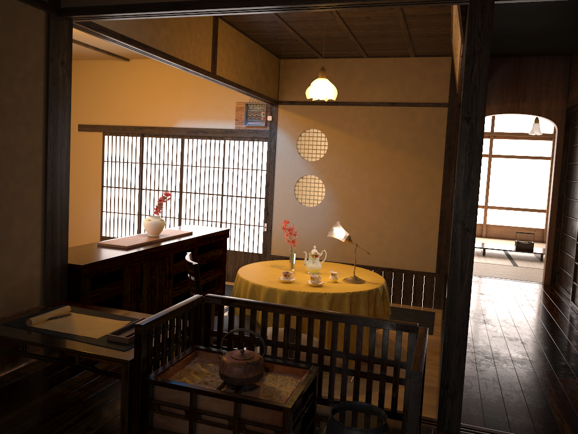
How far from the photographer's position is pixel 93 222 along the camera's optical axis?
7.61 metres

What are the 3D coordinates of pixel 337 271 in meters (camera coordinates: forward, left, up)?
(4.65, -0.45, -0.64)

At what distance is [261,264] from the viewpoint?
4.78m

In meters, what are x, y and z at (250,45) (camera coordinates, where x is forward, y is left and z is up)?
(5.60, 0.43, 1.76)

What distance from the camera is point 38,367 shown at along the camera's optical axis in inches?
112

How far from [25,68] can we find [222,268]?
9.38ft

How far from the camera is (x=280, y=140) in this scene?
6.62 m

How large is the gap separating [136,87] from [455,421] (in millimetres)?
6346

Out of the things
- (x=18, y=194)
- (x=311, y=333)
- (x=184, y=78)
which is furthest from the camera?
(x=184, y=78)

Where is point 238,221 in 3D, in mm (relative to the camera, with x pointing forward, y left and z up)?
(8801, 889, -339)

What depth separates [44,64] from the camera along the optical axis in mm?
2842

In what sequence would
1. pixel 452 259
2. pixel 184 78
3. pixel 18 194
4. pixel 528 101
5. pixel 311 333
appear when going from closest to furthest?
pixel 452 259 → pixel 311 333 → pixel 18 194 → pixel 528 101 → pixel 184 78

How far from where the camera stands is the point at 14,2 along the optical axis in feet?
8.62

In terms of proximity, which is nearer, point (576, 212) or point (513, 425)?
point (513, 425)

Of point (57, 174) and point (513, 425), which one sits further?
point (57, 174)

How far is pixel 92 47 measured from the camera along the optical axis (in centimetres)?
651

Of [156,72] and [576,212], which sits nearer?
[576,212]

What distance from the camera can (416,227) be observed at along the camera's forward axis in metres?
6.15

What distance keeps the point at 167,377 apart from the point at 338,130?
4.68 m

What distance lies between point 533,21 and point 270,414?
4111 millimetres

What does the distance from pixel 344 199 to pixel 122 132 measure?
344 cm

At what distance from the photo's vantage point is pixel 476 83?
2.24 m

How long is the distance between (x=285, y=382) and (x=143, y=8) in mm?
2076
